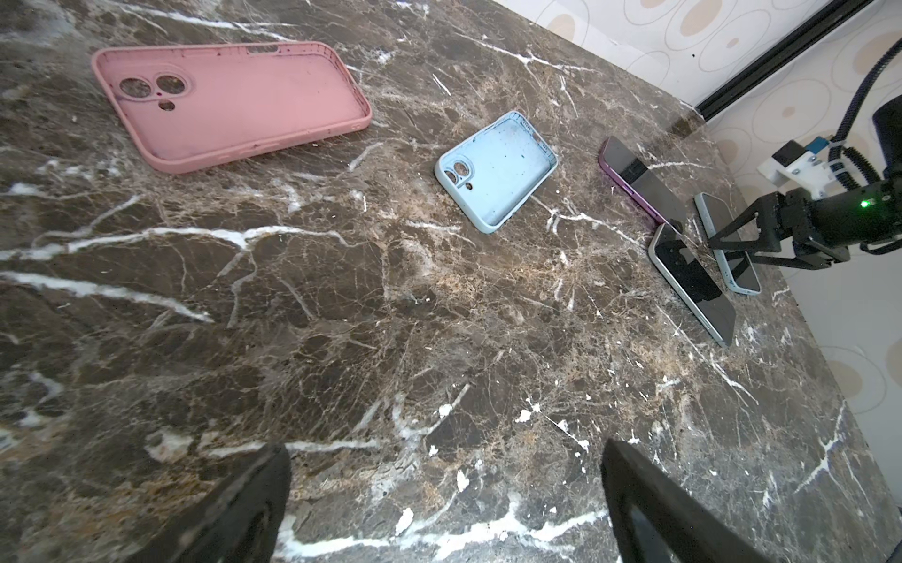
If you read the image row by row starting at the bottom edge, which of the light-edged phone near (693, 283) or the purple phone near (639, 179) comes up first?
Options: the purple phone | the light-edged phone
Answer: the light-edged phone
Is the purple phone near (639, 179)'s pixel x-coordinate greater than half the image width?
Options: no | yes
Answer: yes
